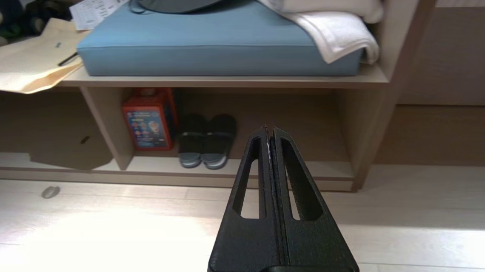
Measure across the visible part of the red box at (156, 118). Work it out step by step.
Actual size ≈ 17.9 cm
Opposite edges: (125, 119), (176, 118)
Apparent size = √((176 - 125)² + (119 - 118)²) = 51 px
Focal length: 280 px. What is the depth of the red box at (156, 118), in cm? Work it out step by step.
Depth = focal length × actual size / apparent size = 280 × 17.9 / 51 = 98.3 cm
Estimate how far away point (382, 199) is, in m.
0.928
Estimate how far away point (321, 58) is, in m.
0.672
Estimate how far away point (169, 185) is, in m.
0.996
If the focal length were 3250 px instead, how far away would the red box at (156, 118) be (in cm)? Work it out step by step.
Depth = focal length × actual size / apparent size = 3250 × 17.9 / 51 = 1140.7 cm
